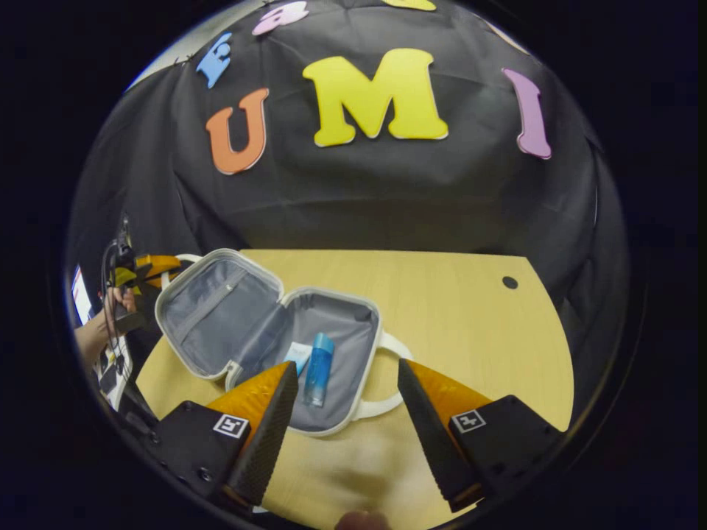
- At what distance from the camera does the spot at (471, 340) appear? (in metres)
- approx. 0.409m
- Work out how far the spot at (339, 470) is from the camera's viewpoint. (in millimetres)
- approx. 209mm
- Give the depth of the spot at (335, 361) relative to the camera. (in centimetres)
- approx. 33.8cm
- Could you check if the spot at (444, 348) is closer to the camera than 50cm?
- yes
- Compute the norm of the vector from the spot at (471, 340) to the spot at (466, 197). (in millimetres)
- approx. 479mm
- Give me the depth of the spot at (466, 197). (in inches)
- approx. 25.8in
